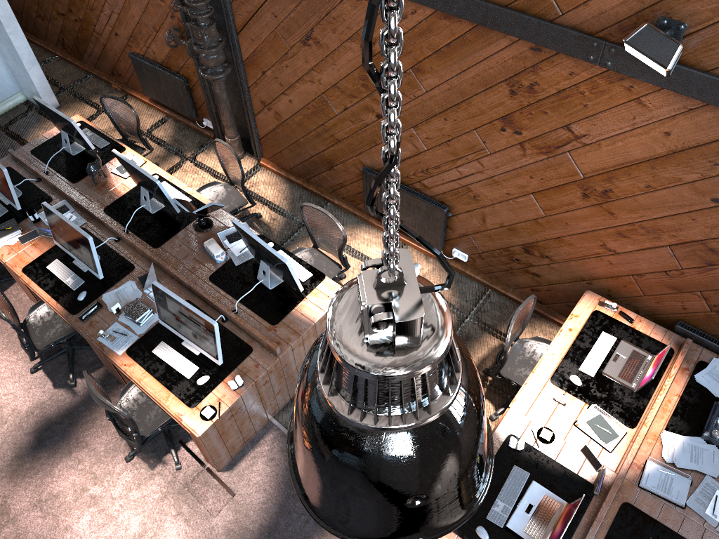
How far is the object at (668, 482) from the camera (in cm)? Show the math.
Opposite edges: (643, 471), (688, 492)
True size ≈ 34.7 cm
Size in pixels = √((688 - 643)² + (492 - 471)²) = 50 px
Focal length ≈ 620 px
Distance = focal length × true size / size in pixels = 620 × 34.7 / 50 = 430.3 cm
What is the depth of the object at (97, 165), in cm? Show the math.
Opposite edges: (94, 151), (105, 178)
True size ≈ 30.0 cm
Size in pixels = √((105 - 94)² + (178 - 151)²) = 29 px
Distance = focal length × true size / size in pixels = 620 × 30.0 / 29 = 641.4 cm
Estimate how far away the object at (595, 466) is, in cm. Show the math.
Opposite edges: (585, 445), (599, 493)
True size ≈ 34.7 cm
Size in pixels = √((599 - 585)² + (493 - 445)²) = 50 px
Distance = focal length × true size / size in pixels = 620 × 34.7 / 50 = 430.3 cm
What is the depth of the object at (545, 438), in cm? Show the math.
Opposite edges: (534, 436), (555, 436)
True size ≈ 15.2 cm
Size in pixels = 555 - 534 = 21 px
Distance = focal length × true size / size in pixels = 620 × 15.2 / 21 = 448.8 cm
